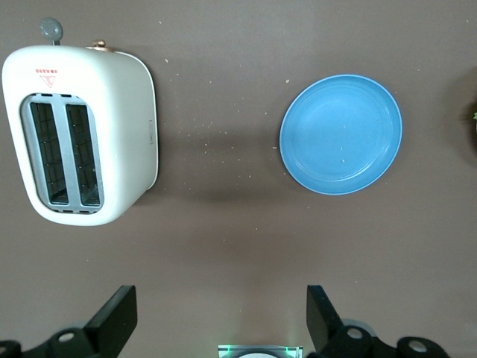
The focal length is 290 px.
(1) the 3d offset from hand to the blue plate near 341,130 in hand frame
Solution: 0.179 m to the right, 0.120 m up and 0.333 m forward
(2) right shift needed to reach the toaster near 80,104?
Solution: No
(3) How far is the toaster near 80,104 from where the picture was taken?
Solution: Approximately 0.329 m
